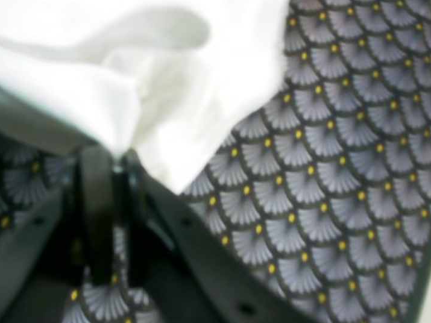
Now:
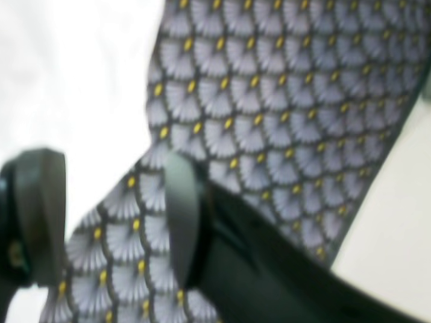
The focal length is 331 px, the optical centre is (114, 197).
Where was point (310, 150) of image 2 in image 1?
[384, 102]
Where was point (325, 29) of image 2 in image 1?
[367, 0]
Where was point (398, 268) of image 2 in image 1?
out of view
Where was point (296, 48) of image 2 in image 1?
[345, 18]
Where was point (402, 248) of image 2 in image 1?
out of view
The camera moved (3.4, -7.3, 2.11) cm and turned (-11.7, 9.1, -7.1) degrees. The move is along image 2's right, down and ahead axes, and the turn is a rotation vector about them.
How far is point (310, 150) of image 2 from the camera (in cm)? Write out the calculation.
Same point in image 1: (384, 102)
Lens distortion: small
Without the rotation = (384, 102) rotated by (11.7, -9.1, 7.1) degrees = (333, 70)
Disparity in y = 70 - 150 = -80 px
Pixels from centre = 70 - 197 = -127 px
Depth = (focal length · move down - pixels from centre · move ahead) / disparity = (331 · (-7.3) - (-127) · 2.11) / (-80) = (-2416.3 - (-267.97)) / (-80) = -2148.33 / (-80) = 26.9 cm
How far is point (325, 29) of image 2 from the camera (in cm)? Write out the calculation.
Same point in image 1: (367, 0)
Lens distortion: small
Without the rotation = (367, 0) rotated by (11.7, -9.1, 7.1) degrees = (346, -42)
Disparity in y = -42 - 29 = -71 px
Pixels from centre = -42 - 197 = -239 px
Depth = (focal length · move down - pixels from centre · move ahead) / disparity = (331 · (-7.3) - (-239) · 2.11) / (-71) = (-2416.3 - (-504.29)) / (-71) = -1912.01 / (-71) = 26.9 cm
